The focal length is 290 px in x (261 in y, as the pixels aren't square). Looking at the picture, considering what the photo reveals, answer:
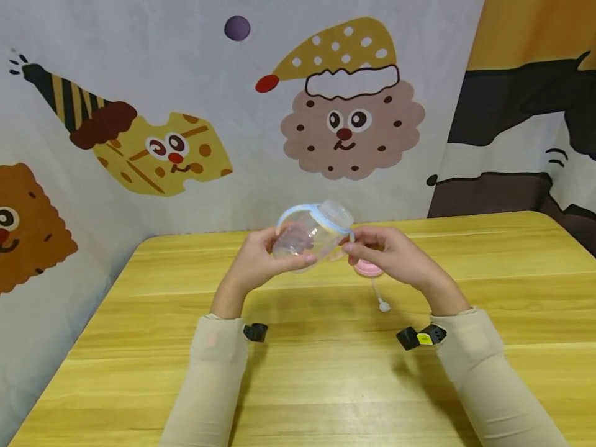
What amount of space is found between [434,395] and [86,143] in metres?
0.76

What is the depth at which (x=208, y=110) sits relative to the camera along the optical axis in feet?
1.69

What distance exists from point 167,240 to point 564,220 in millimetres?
954

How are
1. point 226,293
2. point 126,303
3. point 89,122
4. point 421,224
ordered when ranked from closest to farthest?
point 226,293 < point 89,122 < point 126,303 < point 421,224

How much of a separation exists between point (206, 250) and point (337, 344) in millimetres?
398

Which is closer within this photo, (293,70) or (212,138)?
(293,70)

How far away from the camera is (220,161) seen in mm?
587

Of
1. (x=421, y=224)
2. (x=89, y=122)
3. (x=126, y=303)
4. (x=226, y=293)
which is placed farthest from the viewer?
(x=421, y=224)

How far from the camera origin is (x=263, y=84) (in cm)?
48.8

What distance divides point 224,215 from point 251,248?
0.33 metres

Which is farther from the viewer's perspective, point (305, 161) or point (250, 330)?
point (305, 161)

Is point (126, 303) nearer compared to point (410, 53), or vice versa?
point (410, 53)

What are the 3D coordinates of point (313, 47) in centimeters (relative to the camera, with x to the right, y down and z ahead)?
(2.5, -30.2, 45.3)

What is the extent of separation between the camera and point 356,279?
579 mm

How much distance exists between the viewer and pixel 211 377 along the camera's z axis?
361 millimetres

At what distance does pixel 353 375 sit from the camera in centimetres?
44.9

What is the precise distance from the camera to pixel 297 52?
456 millimetres

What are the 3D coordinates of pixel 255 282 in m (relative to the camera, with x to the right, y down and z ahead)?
(-0.059, 0.091, 0.403)

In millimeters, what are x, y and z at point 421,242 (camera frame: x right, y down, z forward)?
(279, 48, 651)

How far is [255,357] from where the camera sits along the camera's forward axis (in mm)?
483

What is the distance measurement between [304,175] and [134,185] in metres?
0.38

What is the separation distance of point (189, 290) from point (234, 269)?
0.26 m

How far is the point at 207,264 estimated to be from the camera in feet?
2.22
